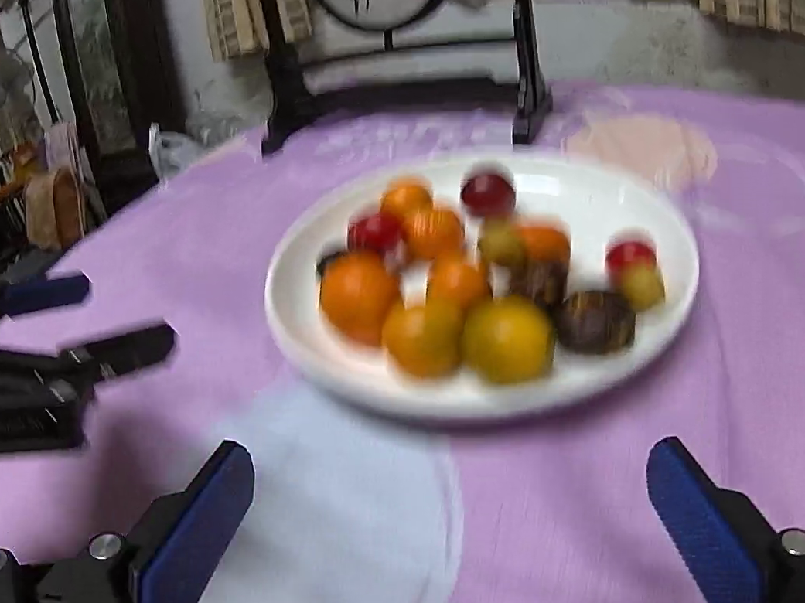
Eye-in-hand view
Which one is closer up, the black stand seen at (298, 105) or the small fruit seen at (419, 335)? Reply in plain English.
In this photo, of the black stand seen at (298, 105) and the small fruit seen at (419, 335), the one closer to the camera is the small fruit.
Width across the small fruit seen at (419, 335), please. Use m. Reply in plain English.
The physical width of the small fruit seen at (419, 335) comes out to 0.035 m.
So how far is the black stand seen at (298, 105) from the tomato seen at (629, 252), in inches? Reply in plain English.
A straight line from the black stand seen at (298, 105) to the tomato seen at (629, 252) would be 20.5 in long.
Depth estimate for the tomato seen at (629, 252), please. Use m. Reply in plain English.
In camera coordinates, the tomato seen at (629, 252) has a depth of 0.247 m.
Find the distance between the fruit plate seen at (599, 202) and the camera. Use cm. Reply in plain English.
Along the camera's viewing axis, the fruit plate seen at (599, 202) is 31.8 cm out.
